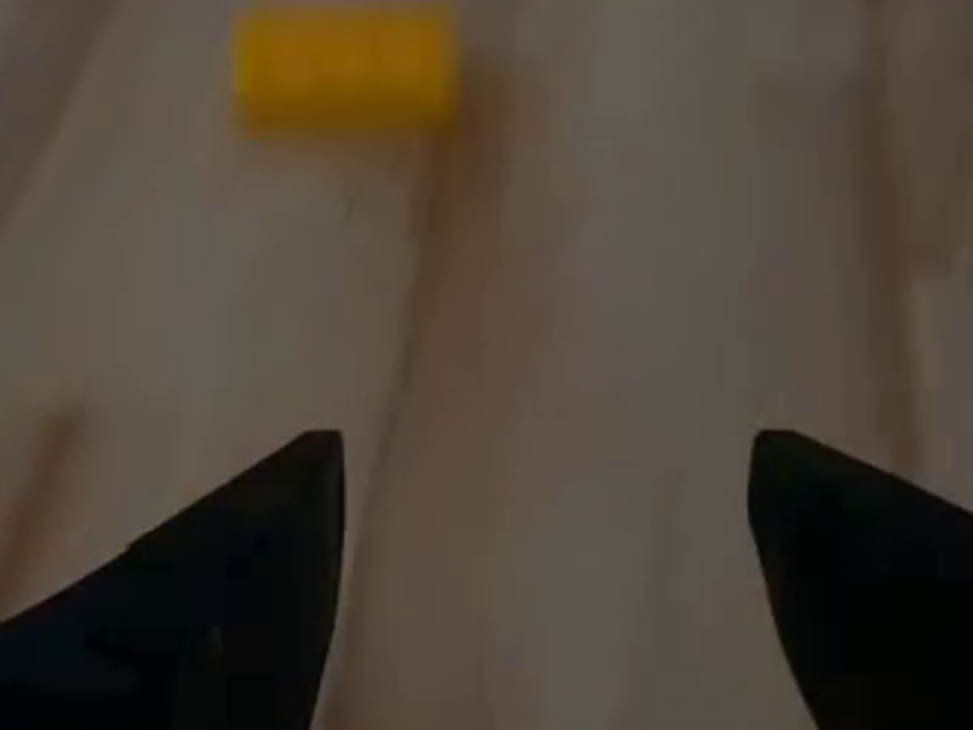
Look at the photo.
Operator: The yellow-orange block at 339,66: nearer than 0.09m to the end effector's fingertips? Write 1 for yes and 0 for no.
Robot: 0
